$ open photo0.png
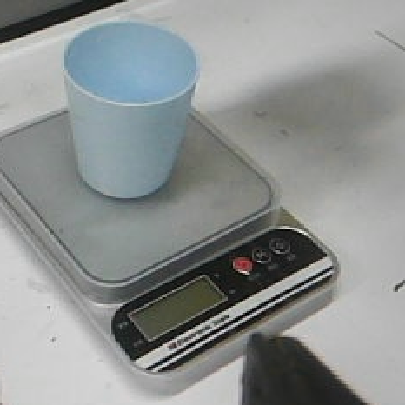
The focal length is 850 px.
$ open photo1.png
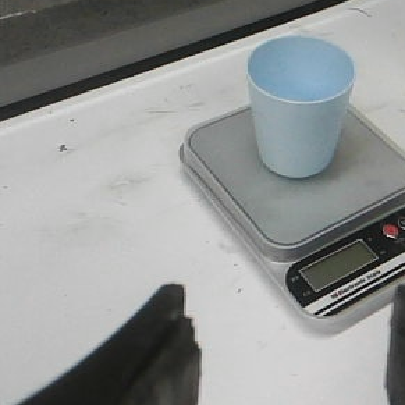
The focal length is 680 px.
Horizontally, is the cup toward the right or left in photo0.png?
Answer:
left
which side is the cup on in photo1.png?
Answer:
right
